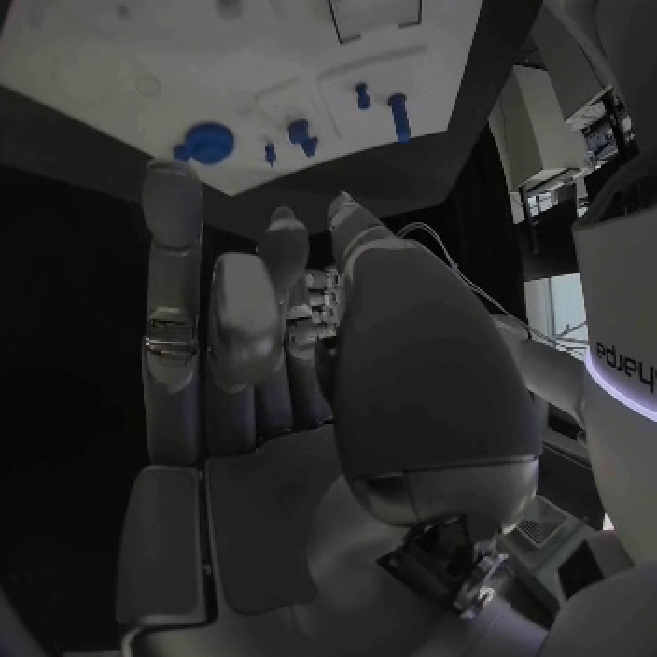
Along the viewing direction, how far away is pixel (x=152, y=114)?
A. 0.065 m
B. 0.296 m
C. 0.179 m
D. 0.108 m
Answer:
C
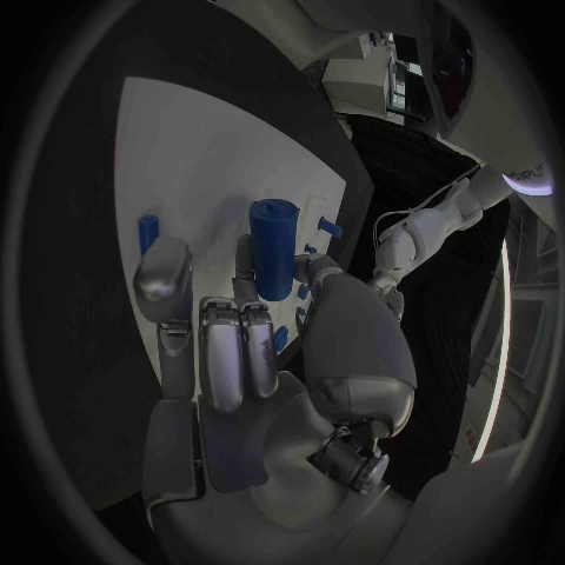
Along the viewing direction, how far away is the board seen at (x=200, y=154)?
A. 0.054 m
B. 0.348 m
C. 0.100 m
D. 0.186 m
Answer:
C
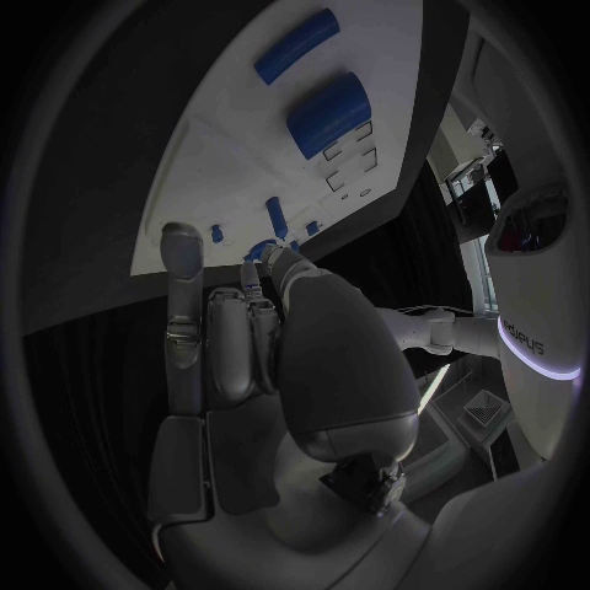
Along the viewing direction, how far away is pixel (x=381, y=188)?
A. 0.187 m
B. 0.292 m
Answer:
B
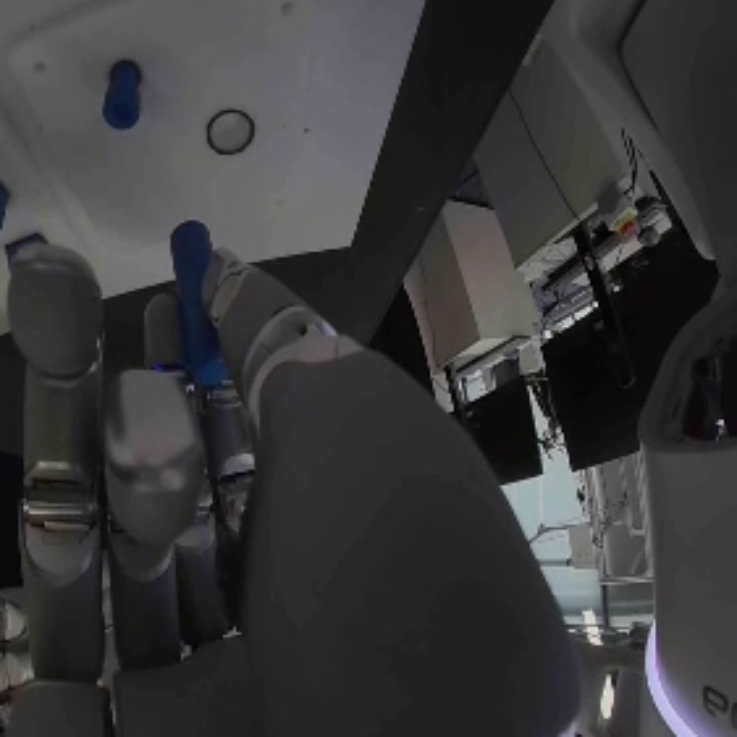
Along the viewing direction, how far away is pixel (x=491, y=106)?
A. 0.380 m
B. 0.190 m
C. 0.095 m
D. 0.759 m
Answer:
B
